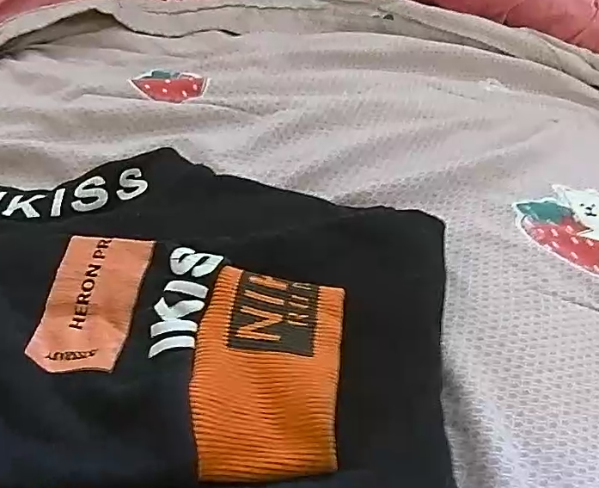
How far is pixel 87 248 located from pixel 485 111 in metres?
0.32

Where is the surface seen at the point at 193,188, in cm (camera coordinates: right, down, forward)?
(-5.4, -3.0, 27.1)

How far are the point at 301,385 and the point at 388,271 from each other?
74mm

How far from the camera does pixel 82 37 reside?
0.45 meters

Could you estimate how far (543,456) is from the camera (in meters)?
0.17

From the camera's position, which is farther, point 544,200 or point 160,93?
point 160,93

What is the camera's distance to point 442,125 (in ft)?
1.19

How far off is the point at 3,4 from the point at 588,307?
56.1 cm

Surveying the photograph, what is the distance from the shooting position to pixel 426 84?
417 millimetres

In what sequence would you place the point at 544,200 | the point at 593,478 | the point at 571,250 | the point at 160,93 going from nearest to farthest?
the point at 593,478, the point at 571,250, the point at 544,200, the point at 160,93

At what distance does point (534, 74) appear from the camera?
0.46m

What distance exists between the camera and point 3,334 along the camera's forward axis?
17.9 centimetres

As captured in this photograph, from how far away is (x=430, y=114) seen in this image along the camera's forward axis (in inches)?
14.72

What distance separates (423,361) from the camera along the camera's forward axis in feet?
0.63

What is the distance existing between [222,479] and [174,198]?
6.06 inches

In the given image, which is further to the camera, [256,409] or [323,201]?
[323,201]

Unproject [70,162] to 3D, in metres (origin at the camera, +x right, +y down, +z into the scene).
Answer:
(-0.135, -0.054, 0.296)

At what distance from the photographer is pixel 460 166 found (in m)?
0.32

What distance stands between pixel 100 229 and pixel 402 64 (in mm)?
302

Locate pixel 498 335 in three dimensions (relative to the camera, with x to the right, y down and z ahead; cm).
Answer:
(8.9, 3.7, 22.1)

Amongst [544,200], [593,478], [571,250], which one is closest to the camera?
[593,478]

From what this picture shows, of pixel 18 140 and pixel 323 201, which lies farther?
pixel 18 140

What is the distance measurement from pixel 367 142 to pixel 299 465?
0.22 m
